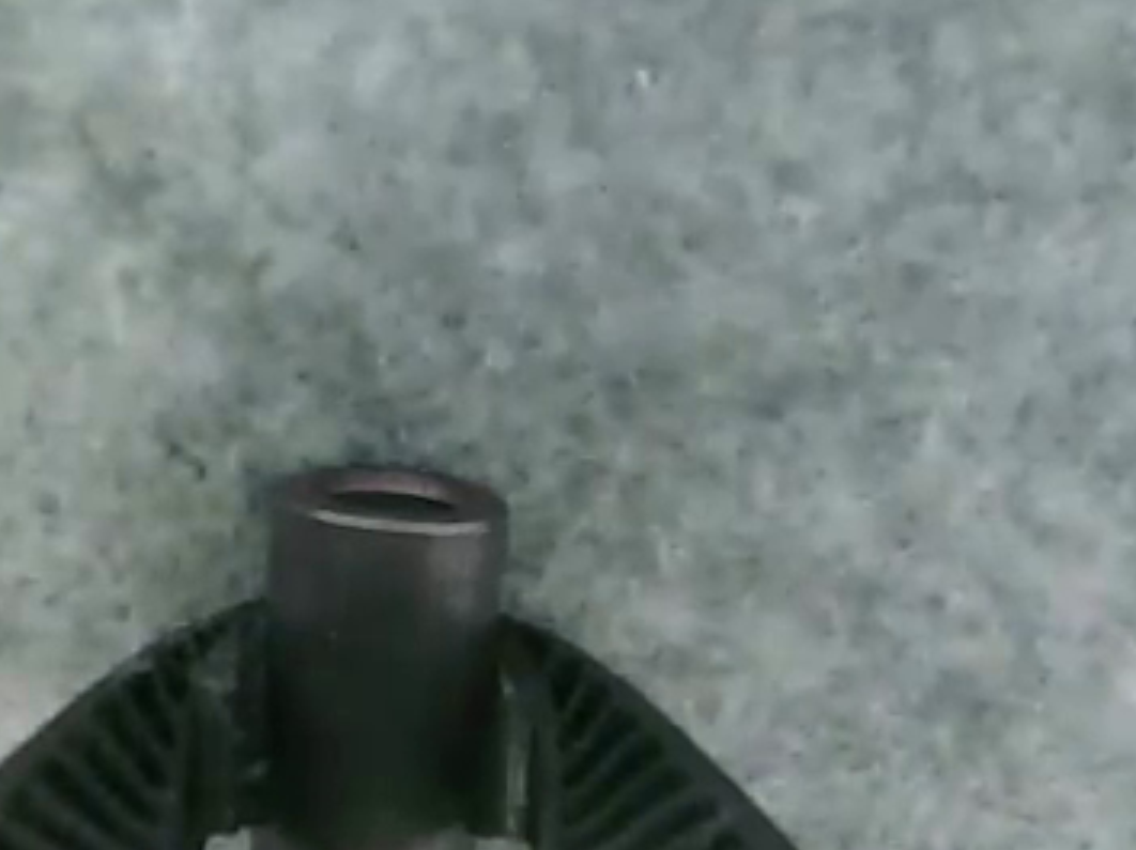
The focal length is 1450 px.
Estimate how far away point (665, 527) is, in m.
0.118
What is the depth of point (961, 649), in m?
0.121
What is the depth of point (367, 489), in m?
0.113
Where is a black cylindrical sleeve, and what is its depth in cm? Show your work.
Location: (380, 578)
Opposite edges: (265, 702), (499, 713)
Size in the image = sqrt((499 - 265)^2 + (713 - 702)^2) = 234 px
Actual size: about 1.8 cm
Depth = focal length * actual size / size in the image = 1450 * 1.8 / 234 = 11.2 cm
